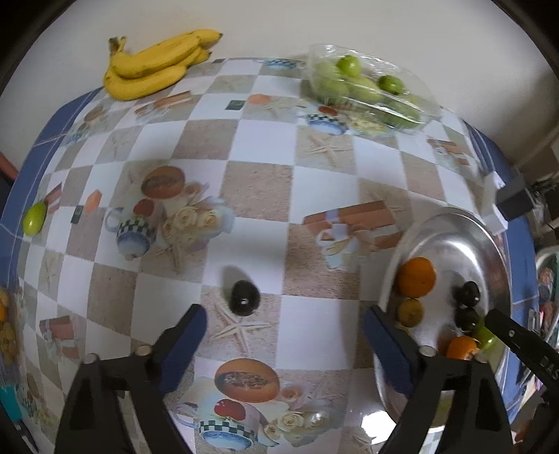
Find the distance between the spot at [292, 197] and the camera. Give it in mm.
194mm

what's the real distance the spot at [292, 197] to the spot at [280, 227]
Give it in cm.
3.2cm

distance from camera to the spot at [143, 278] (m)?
0.163m

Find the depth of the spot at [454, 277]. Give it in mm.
185mm

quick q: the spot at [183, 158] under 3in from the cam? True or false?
False

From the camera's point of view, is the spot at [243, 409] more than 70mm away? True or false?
True

